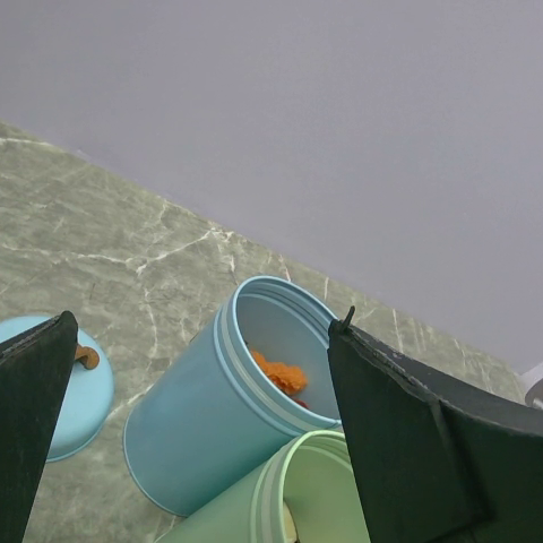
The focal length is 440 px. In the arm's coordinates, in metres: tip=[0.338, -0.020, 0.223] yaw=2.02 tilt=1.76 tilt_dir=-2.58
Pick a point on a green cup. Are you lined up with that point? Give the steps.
Green cup: at (308, 474)
Where the gripper would land if it went straight down: (25, 542)
Error right in the image ≈ 0.126 m
Error up in the image ≈ 0.026 m
Image right, in the arm's axes = (cos(yaw), sin(yaw)) = (cos(2.02), sin(2.02)) = (-0.434, 0.901)
Image up, in the arm's axes = (-sin(yaw), cos(yaw)) = (-0.901, -0.434)
Move = error right × image right + error up × image up = 0.126 × (-0.434, 0.901) + 0.026 × (-0.901, -0.434) = (-0.078, 0.102) m
Goal = tip + move = (0.338, -0.020) + (-0.078, 0.102) = (0.260, 0.082) m
Distance to move = √((-0.078)² + 0.102²) = 0.128 m
Lined up (within 0.02 m)? 0.128 ≥ 0.02, so no
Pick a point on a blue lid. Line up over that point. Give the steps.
Blue lid: at (89, 390)
Where the gripper would land if it went straight down: (25, 542)
Error right in the image ≈ 0.007 m
Error up in the image ≈ 0.094 m
Image right, in the arm's axes = (cos(yaw), sin(yaw)) = (cos(2.02), sin(2.02)) = (-0.434, 0.901)
Image up, in the arm's axes = (-sin(yaw), cos(yaw)) = (-0.901, -0.434)
Move = error right × image right + error up × image up = 0.007 × (-0.434, 0.901) + 0.094 × (-0.901, -0.434) = (-0.088, -0.034) m
Goal = tip + move = (0.338, -0.020) + (-0.088, -0.034) = (0.250, -0.054) m
Distance to move = √((-0.088)² + (-0.034)²) = 0.094 m
Lined up to begin with (within 0.02 m)? 0.094 ≥ 0.02, so no
